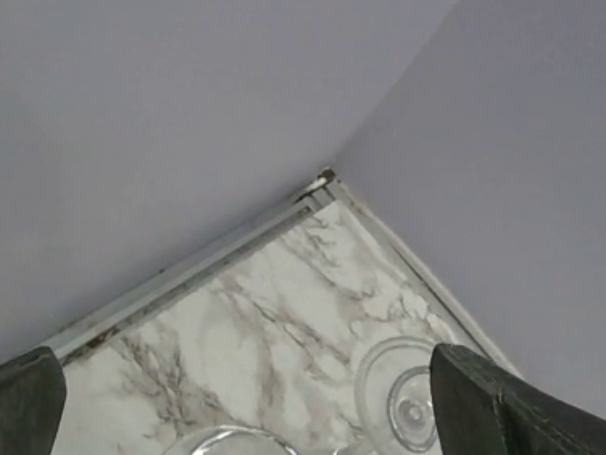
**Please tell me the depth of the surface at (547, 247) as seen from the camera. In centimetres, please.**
72.6 cm

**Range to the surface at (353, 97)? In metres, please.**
0.680 m

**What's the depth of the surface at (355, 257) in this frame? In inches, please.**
31.1 in

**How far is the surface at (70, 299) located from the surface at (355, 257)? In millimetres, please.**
365 mm

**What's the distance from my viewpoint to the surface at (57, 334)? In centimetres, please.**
57.9 cm

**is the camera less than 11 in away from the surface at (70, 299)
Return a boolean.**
false

